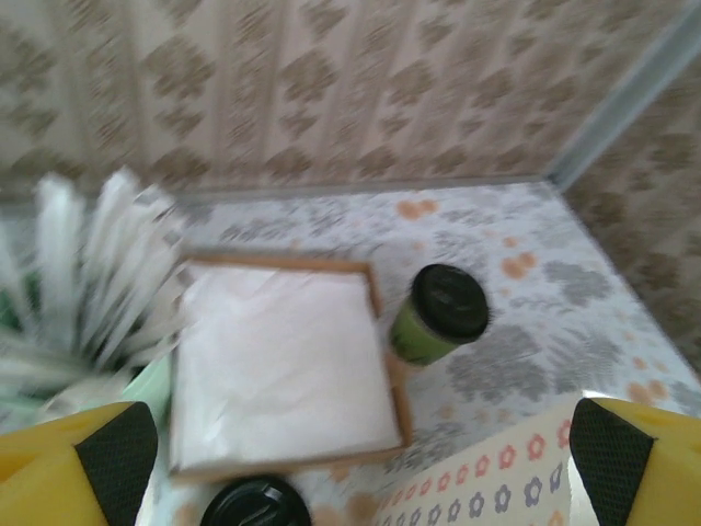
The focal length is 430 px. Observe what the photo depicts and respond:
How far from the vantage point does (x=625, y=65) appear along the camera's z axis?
0.68 meters

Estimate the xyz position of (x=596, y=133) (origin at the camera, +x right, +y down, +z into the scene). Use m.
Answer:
(0.443, -0.239, 0.773)

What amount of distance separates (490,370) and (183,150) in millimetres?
464

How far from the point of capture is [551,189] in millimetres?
810

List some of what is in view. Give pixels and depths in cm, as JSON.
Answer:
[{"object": "coffee", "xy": [444, 313], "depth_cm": 40.1}, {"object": "napkin tray", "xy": [287, 367], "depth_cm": 41.0}]

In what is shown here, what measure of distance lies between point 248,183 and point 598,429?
1.877ft

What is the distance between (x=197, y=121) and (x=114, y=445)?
47.5 cm

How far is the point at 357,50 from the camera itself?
1.599 feet

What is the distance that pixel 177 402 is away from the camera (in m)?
0.36

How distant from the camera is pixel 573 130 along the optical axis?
78.1cm

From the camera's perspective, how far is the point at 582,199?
0.84 meters

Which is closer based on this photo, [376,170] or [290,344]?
[290,344]

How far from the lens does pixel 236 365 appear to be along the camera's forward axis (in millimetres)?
395

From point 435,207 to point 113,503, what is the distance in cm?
63.5

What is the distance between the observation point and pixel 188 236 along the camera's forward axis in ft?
1.68

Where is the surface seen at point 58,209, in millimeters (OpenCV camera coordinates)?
(-170, -31, 243)

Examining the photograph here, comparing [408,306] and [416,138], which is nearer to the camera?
[408,306]

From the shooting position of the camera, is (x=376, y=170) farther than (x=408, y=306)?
Yes
